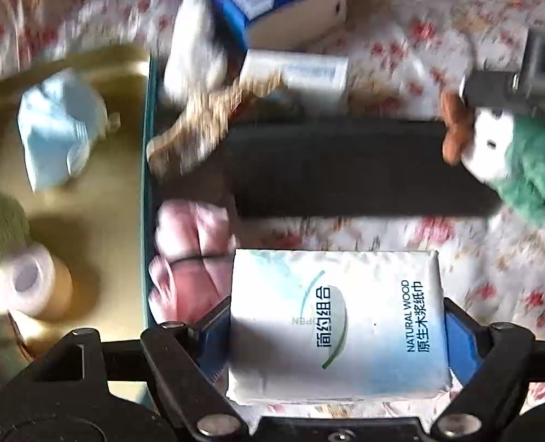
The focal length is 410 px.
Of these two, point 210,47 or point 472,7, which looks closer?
point 210,47

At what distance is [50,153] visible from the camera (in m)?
0.28

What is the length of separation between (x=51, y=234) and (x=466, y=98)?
282 millimetres

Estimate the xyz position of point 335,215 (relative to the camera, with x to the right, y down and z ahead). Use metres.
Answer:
(0.041, -0.004, 0.263)

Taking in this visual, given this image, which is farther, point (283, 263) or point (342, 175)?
point (342, 175)

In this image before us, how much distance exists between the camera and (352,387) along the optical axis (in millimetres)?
111

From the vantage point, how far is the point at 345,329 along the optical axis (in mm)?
118

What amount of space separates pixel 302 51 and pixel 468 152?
0.21 metres

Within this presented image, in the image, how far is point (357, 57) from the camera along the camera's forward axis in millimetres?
314

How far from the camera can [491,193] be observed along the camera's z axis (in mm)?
245

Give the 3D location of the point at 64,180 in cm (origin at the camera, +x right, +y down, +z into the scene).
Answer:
(-16.6, -3.0, 29.1)

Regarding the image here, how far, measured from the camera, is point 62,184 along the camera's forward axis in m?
0.29

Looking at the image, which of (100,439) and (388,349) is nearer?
(100,439)

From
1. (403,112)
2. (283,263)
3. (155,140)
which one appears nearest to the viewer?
(283,263)

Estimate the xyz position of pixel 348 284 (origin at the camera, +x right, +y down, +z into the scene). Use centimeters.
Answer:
(2.3, 2.0, 12.4)

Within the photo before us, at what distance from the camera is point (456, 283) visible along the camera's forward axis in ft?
0.76

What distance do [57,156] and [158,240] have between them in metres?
0.13

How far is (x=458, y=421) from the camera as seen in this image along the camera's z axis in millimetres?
58

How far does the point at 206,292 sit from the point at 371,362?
0.391 feet

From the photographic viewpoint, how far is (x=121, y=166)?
291 mm

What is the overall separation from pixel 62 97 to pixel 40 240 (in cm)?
10.7

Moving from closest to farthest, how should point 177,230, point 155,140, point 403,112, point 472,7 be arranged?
point 177,230
point 155,140
point 403,112
point 472,7
